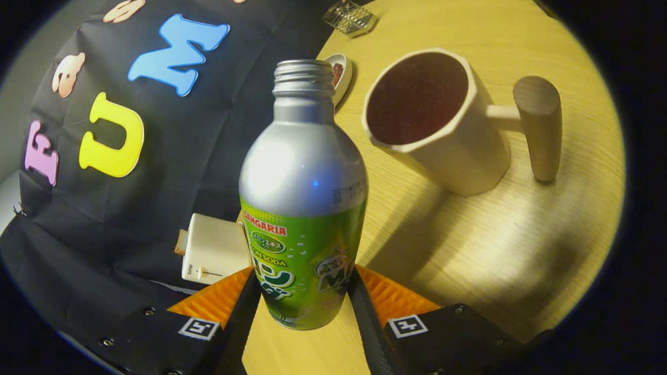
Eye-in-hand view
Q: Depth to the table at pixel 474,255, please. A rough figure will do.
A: 15 cm.
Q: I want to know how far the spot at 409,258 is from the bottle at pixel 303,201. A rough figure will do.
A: 16 cm.
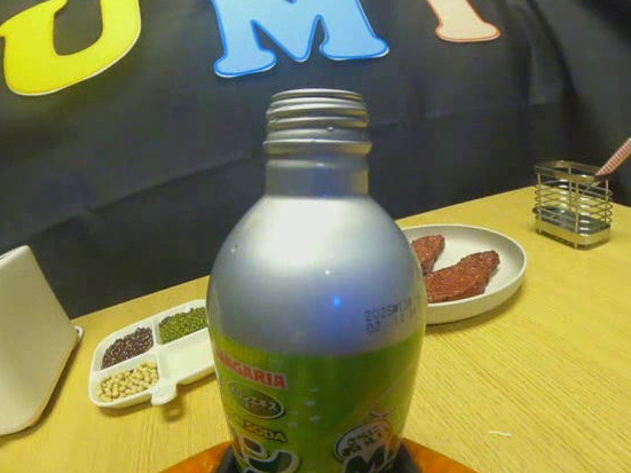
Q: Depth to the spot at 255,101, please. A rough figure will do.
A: 60 cm.
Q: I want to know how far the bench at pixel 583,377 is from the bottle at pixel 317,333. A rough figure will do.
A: 22 cm.
